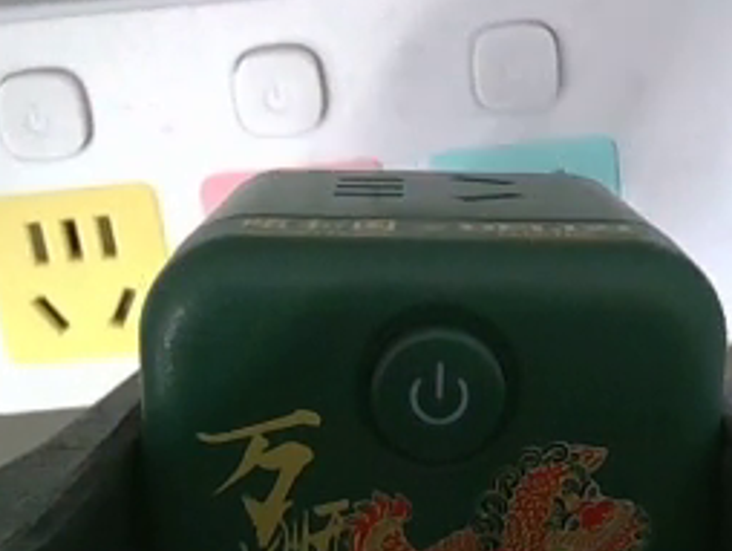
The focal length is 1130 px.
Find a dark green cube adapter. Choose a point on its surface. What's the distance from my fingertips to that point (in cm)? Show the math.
Where the fingertips would meet: pixel (435, 388), depth ≈ 14.9 cm
Dark green cube adapter: pixel (436, 385), depth ≈ 10.8 cm
Ahead = object depth - fingertip depth = 10.8 - 14.9 = -4.1 cm
Right of the fingertips ≈ 0.1 cm
Down from the fingertips ≈ -0.6 cm
Distance = √(ahead² + right² + down²) = √((-4.1)² + 0.1² + (-0.6)²) = 4.1 cm
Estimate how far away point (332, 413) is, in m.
0.109
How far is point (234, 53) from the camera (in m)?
0.198
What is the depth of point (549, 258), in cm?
11.0
